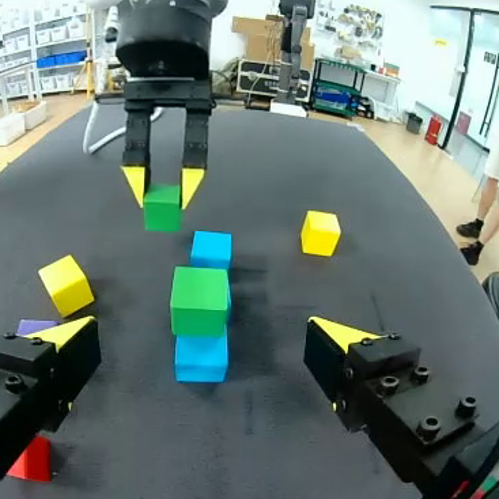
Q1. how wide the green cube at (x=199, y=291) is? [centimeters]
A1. 3.0 cm

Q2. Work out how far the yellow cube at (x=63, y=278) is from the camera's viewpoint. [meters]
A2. 0.185 m

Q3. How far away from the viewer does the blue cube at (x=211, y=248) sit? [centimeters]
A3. 22.3 cm

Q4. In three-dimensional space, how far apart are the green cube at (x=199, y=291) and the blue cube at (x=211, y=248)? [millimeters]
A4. 73 mm

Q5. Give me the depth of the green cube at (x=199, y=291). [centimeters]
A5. 15.2 cm

